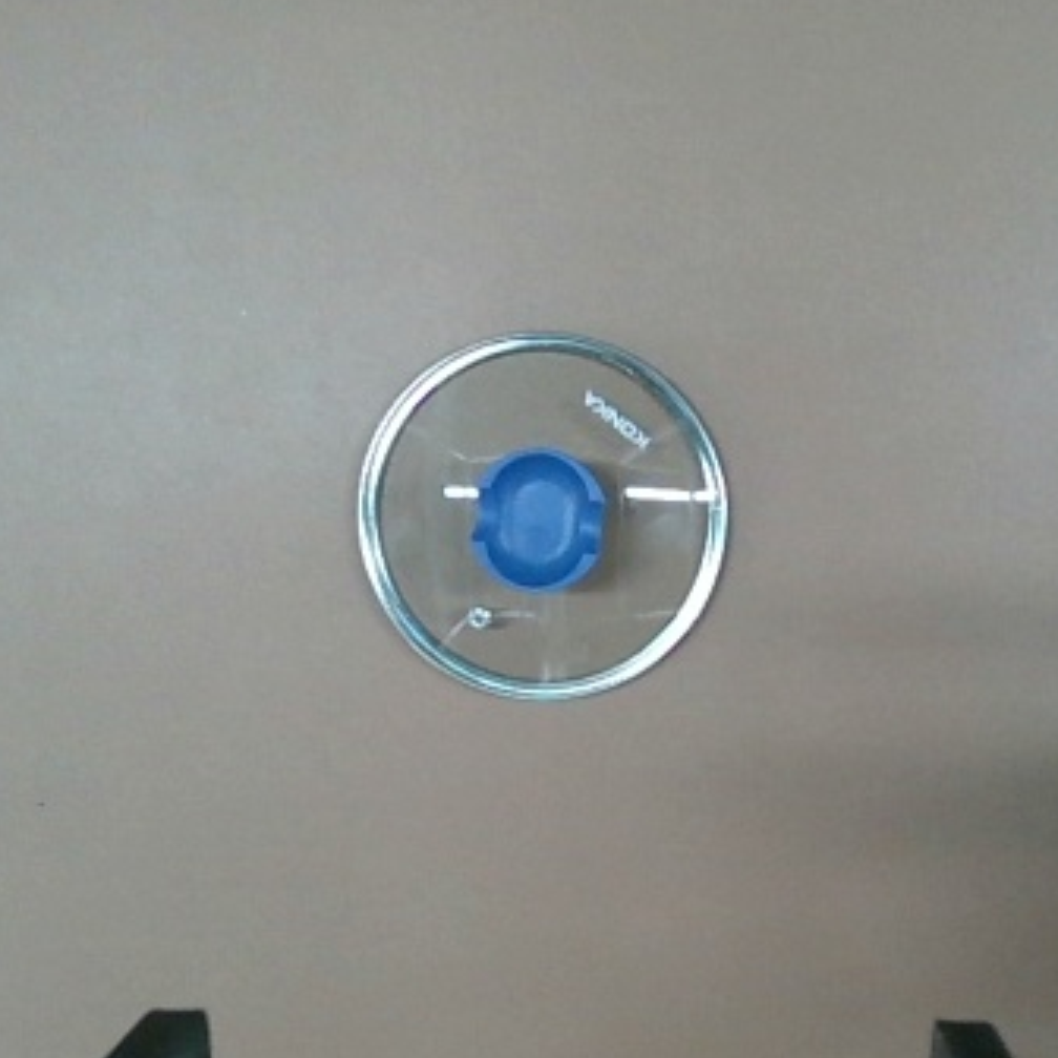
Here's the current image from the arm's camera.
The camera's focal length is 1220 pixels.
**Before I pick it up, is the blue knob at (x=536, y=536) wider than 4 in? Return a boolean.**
false

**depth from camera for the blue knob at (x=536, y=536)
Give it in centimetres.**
52.2 cm, roughly.

